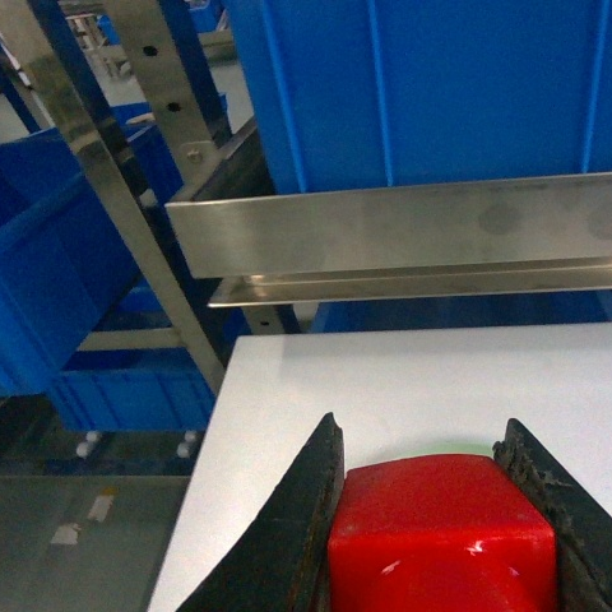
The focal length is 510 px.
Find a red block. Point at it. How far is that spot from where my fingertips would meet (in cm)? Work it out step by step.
Where the fingertips would meet: at (419, 433), depth ≈ 10.1 cm
Red block: at (436, 532), depth ≈ 7.1 cm
Ahead = object depth - fingertip depth = 7.1 - 10.1 = -3.0 cm
Right of the fingertips ≈ 0.0 cm
Down from the fingertips ≈ 0.7 cm
Straight-line distance = sqrt(ahead^2 + right^2 + down^2) = sqrt((-3.0)^2 + 0.0^2 + 0.7^2) = 3.1 cm
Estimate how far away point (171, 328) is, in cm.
63.1
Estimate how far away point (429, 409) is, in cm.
44.0
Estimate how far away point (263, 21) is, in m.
0.305
